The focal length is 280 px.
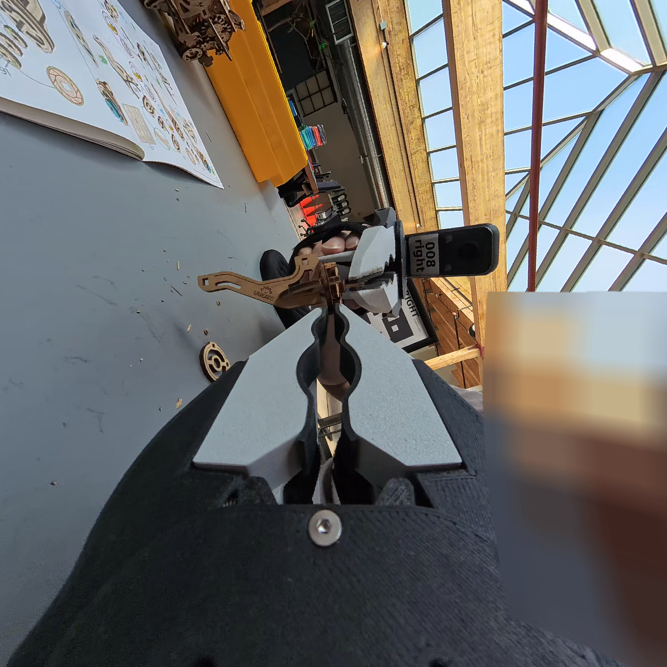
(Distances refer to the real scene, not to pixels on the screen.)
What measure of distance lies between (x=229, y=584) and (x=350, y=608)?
0.062 feet

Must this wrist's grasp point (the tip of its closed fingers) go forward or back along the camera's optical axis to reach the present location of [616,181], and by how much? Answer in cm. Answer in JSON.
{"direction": "forward", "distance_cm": 464.3}

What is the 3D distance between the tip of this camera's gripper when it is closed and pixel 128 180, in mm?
153

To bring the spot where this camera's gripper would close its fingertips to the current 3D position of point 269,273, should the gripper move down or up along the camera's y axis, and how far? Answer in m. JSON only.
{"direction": "up", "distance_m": 0.065}

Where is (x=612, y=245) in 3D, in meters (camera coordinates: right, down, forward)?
(4.874, -1.542, 4.880)

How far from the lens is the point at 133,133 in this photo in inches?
6.96

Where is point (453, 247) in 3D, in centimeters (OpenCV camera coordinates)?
(11.2, -8.1, 26.2)

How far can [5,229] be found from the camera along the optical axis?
10.1 cm

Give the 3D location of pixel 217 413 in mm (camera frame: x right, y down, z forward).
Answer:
(-32, 22, 77)

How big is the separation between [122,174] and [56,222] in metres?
0.073

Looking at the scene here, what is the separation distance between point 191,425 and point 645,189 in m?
7.015

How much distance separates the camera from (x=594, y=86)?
15.749ft

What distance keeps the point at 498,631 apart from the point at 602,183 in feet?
24.297

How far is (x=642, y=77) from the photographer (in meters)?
4.403

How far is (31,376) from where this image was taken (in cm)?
9.4

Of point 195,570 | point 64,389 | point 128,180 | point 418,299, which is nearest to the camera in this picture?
point 195,570

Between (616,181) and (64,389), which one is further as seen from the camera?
(616,181)

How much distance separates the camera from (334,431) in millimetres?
1658

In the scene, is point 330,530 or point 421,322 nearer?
point 330,530

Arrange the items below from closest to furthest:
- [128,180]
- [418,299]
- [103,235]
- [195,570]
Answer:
[195,570] < [103,235] < [128,180] < [418,299]

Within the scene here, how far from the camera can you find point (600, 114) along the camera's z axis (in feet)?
16.245

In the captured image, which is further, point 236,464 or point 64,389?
point 64,389

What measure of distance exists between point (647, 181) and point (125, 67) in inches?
274.42

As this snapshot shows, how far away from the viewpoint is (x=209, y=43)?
0.344 meters

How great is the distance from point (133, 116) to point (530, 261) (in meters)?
6.086

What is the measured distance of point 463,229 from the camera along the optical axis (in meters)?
0.252

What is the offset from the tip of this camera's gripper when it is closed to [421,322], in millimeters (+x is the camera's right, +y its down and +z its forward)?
(293, -23, 774)
